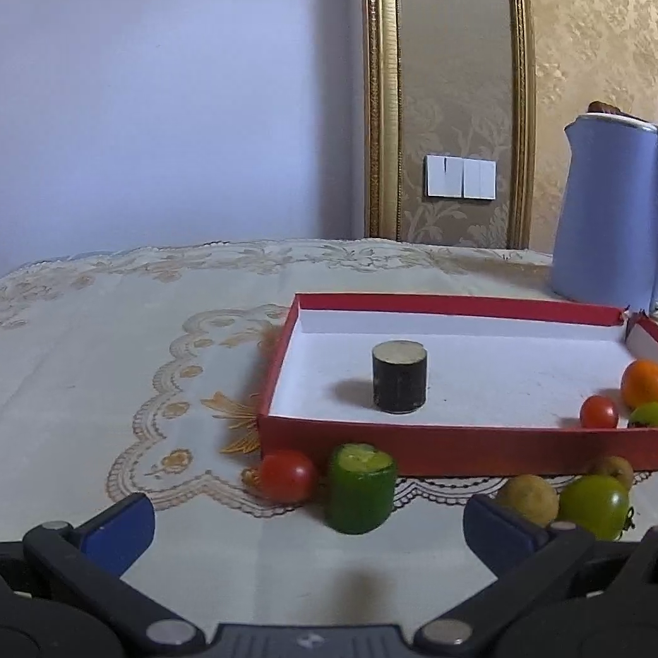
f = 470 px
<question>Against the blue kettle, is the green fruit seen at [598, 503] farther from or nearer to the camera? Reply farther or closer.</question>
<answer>Closer.</answer>
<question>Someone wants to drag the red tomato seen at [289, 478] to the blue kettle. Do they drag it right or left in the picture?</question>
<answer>Right.</answer>
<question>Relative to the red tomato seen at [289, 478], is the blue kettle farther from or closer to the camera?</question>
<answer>Farther.</answer>
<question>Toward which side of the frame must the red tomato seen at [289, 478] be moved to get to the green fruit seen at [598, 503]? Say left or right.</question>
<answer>Right.</answer>
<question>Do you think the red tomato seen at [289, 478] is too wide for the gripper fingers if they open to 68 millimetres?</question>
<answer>No.</answer>
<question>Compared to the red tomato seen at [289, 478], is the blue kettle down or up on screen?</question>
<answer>Up.</answer>
